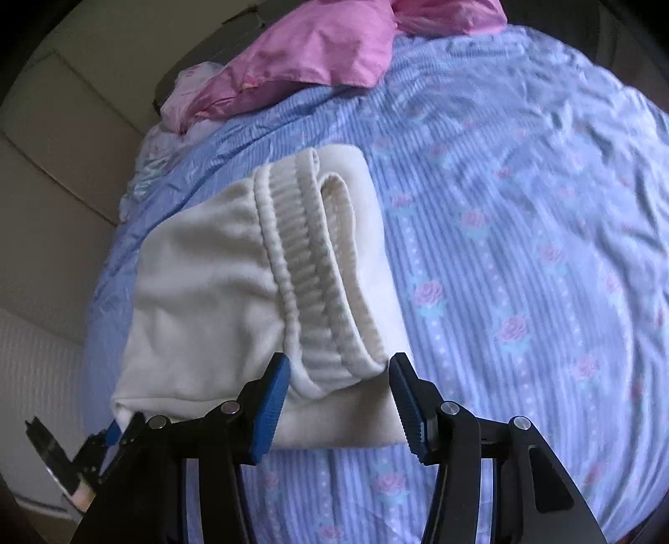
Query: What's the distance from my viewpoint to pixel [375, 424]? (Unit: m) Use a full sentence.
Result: Measured from the camera, pixel [375, 424] is 0.122 m away.
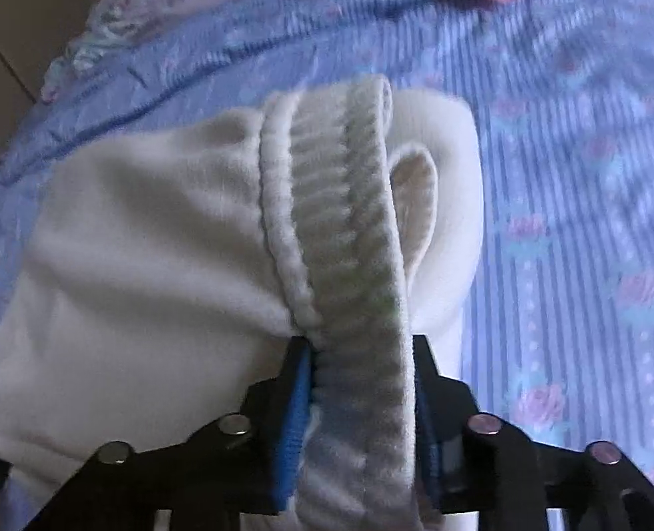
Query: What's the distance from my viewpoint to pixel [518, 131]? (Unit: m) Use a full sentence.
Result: Measured from the camera, pixel [518, 131] is 0.210 m away.
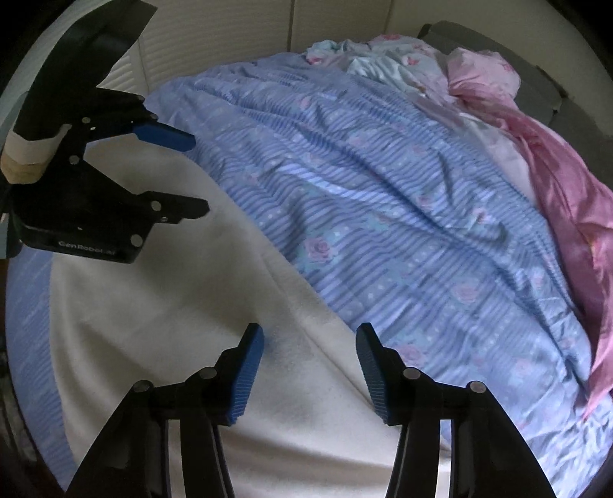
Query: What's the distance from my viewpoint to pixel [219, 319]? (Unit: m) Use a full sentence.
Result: Measured from the camera, pixel [219, 319] is 0.137 m away.
